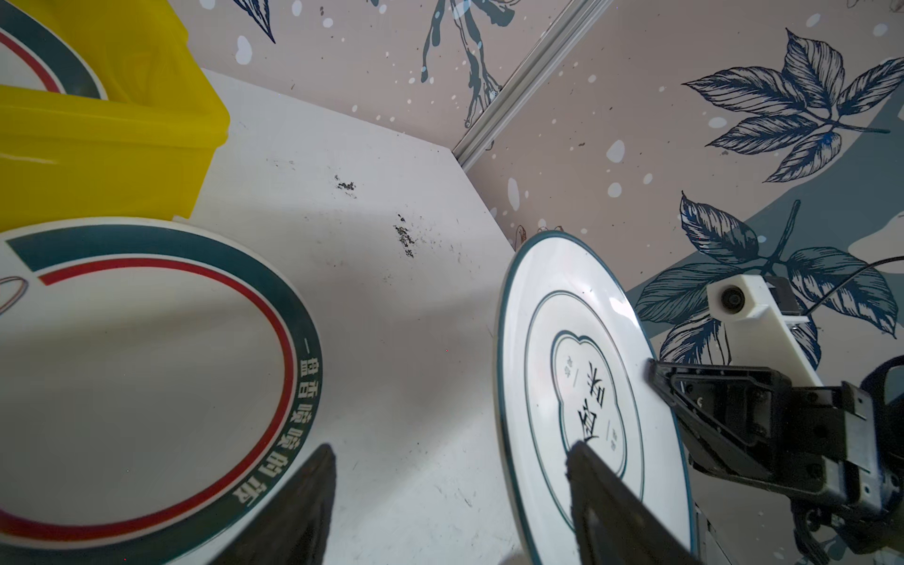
the yellow bin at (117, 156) from fingertips, gripper axes:
Left 166 millimetres, then up 66 millimetres, then forward 110 millimetres.
gap fingertips the plate at (161, 375):
189 millimetres.
